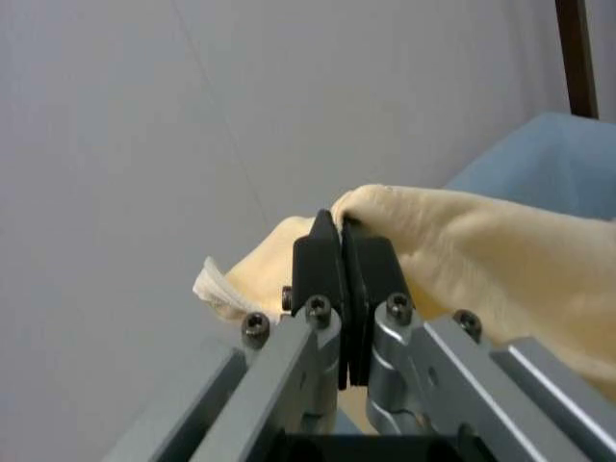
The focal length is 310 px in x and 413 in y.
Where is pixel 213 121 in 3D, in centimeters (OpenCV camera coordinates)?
(-16.8, -15.2, 57.6)

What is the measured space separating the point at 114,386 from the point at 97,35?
0.464 metres

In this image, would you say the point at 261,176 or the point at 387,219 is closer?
the point at 387,219

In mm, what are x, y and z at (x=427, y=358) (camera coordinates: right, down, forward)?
(30, 23, 77)

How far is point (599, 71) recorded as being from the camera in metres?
0.844

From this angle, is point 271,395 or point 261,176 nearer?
point 271,395

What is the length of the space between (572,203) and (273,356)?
33.00 inches

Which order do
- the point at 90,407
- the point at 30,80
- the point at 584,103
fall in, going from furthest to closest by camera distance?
the point at 584,103 > the point at 90,407 > the point at 30,80

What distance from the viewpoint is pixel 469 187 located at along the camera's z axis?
66.6 cm

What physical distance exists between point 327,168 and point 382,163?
0.439 feet

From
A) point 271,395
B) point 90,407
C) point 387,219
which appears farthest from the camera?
point 90,407

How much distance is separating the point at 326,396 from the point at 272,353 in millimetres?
29

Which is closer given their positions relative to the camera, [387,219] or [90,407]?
[387,219]

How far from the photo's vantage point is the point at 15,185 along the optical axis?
49.3 centimetres

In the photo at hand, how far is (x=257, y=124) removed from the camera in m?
0.603

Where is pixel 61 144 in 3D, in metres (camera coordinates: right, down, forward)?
(-0.395, -0.106, 0.505)

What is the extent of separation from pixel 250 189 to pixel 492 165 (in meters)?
0.521

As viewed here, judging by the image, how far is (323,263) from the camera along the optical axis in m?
0.111

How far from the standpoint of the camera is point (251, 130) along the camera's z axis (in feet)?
1.970

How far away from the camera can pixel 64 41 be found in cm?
48.7

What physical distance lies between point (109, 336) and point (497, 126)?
94.6 cm

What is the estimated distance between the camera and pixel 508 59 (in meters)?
0.776

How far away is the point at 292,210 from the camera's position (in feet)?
2.146
